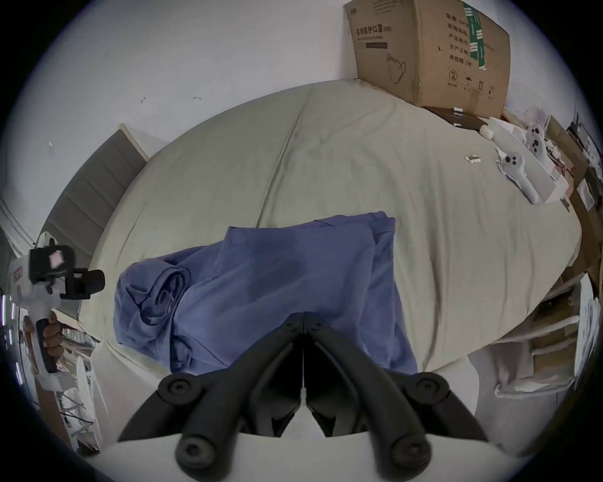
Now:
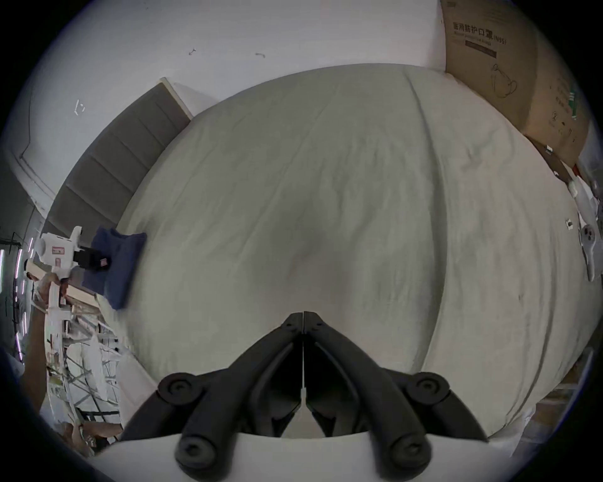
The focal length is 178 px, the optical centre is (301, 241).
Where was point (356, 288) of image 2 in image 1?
[210, 242]
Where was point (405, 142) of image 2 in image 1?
[267, 150]
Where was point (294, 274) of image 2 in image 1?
[184, 244]
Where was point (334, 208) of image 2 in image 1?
[209, 204]
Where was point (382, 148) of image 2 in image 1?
[250, 159]
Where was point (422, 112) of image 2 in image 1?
[297, 122]
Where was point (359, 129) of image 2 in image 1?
[242, 150]
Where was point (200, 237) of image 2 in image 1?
[145, 241]
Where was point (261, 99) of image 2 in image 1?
[195, 139]
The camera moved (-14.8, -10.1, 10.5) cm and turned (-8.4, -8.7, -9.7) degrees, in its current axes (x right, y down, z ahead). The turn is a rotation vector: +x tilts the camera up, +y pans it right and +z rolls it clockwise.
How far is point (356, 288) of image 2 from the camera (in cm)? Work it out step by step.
Match in image 1: (210, 242)
Lens distortion: too large to triangulate
Depth by eye ~ 16.2 cm
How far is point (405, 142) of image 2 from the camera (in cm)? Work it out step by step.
Match in image 1: (267, 150)
Lens distortion: too large to triangulate
Depth by eye ~ 22.4 cm
